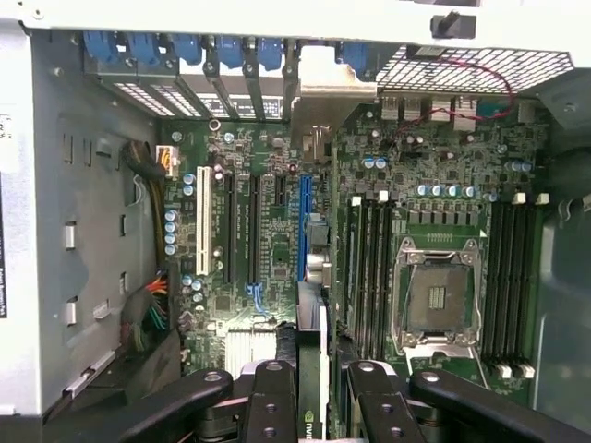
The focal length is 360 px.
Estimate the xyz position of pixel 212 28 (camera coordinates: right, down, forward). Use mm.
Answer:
(-33, -79, 145)

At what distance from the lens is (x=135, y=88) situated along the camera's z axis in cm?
20.6

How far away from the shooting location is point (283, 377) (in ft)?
0.328

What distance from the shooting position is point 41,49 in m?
0.153

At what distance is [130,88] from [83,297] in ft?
0.391

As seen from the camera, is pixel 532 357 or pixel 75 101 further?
pixel 532 357

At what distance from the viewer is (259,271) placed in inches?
11.93

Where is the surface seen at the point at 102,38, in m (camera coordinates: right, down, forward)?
(-0.089, -0.087, 0.166)

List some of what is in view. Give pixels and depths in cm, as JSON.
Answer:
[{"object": "open CPU socket", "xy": [435, 300], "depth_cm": 31.1}, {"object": "gpu", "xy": [312, 322], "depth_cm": 13.5}]

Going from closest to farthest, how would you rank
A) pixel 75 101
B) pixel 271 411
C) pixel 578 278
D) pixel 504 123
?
pixel 271 411, pixel 75 101, pixel 578 278, pixel 504 123

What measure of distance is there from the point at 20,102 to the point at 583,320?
37.4 cm

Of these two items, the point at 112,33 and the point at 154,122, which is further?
the point at 154,122

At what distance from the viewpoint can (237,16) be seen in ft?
0.474

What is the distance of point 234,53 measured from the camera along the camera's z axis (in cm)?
17.4

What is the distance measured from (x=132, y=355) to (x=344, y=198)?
0.193 meters

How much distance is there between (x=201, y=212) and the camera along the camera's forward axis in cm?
28.7

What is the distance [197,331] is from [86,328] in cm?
11.9

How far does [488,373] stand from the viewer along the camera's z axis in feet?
1.021
